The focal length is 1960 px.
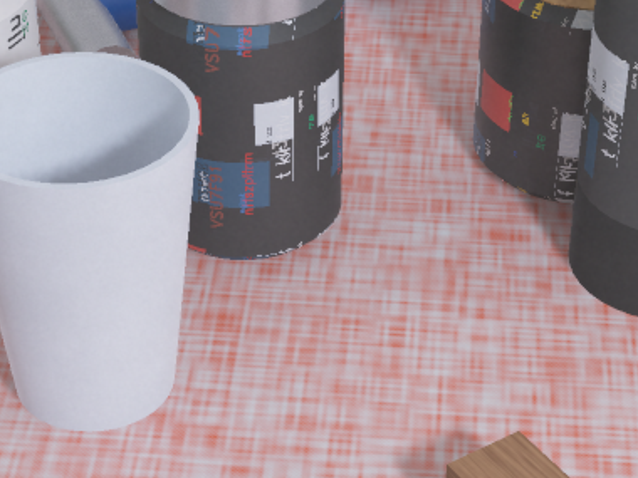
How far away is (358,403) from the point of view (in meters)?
0.705

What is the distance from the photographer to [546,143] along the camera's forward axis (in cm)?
78.4

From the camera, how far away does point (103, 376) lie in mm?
674

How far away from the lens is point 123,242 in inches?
25.03

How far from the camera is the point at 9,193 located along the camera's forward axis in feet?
2.037
